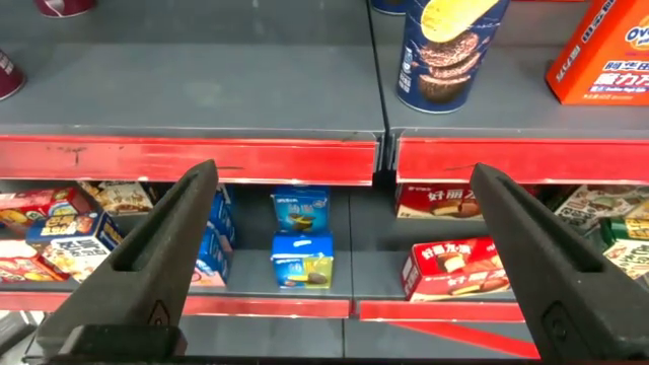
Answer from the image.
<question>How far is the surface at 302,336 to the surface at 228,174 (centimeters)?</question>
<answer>I get 67.1 cm.</answer>
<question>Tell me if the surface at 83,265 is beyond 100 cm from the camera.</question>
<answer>nope</answer>
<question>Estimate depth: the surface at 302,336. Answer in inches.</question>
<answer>The camera is 33.2 in from the surface at 302,336.</answer>
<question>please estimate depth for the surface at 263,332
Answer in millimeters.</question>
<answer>Looks like 856 mm.</answer>
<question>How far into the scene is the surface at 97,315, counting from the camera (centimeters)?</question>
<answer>6.6 cm or so.</answer>
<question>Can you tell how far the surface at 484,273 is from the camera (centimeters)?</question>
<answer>About 54.5 cm.</answer>
